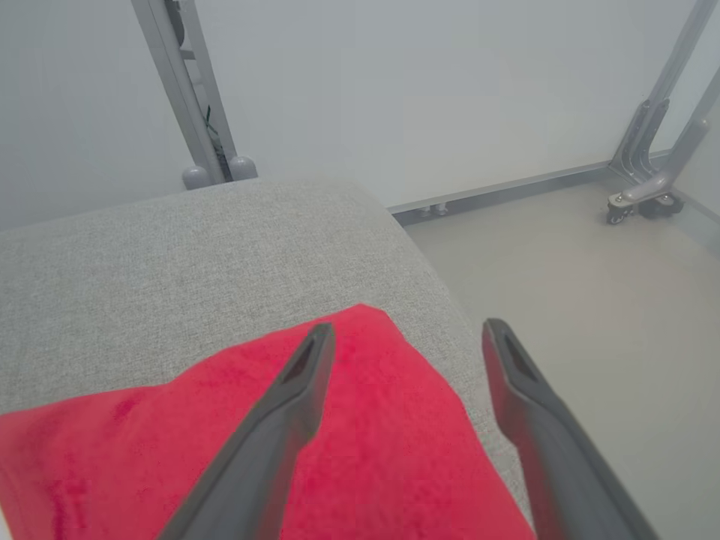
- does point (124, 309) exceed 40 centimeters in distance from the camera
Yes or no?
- No
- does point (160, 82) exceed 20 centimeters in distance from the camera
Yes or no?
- Yes
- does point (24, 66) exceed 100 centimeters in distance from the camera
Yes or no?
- No
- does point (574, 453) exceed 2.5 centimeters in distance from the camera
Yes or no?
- Yes
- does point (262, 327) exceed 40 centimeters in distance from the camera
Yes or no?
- No
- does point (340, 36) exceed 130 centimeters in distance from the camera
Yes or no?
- No
